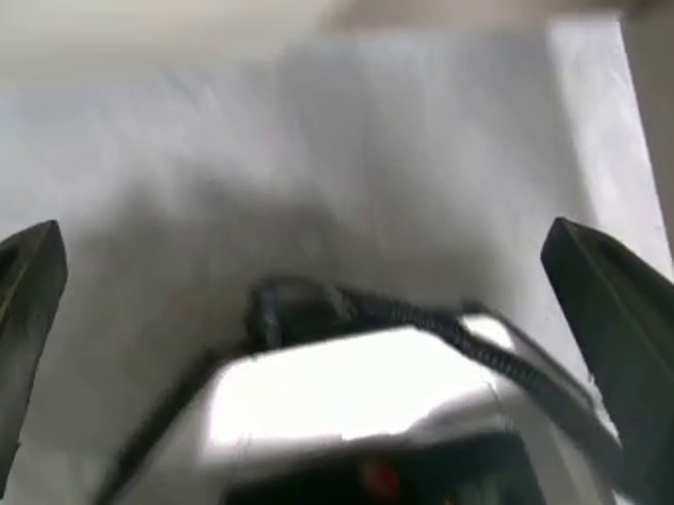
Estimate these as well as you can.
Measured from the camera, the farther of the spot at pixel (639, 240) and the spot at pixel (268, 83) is the spot at pixel (639, 240).
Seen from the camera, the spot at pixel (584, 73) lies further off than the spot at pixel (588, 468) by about 25.9 cm.
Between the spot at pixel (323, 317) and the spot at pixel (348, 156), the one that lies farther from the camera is the spot at pixel (348, 156).
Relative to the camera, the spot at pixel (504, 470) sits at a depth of 56.1 cm.
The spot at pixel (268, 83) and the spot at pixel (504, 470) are 44.6 cm apart.
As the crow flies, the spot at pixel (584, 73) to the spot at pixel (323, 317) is 52.5 cm.
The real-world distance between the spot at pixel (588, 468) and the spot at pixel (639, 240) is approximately 41.0 cm.
